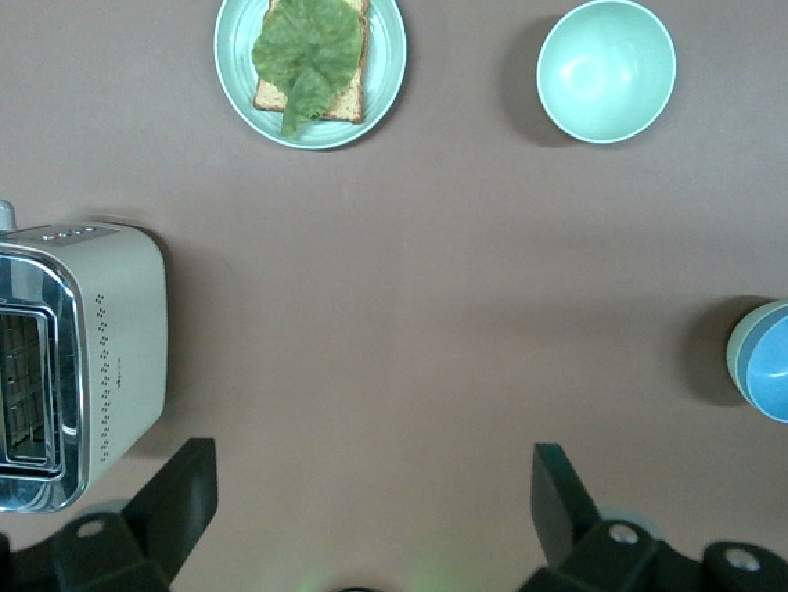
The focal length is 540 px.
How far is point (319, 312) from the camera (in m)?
0.631
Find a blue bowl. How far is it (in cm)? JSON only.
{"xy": [787, 350], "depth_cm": 60.9}
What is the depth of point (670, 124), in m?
0.579
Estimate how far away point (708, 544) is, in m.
0.677
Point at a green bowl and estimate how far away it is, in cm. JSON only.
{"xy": [605, 68], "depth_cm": 56.0}
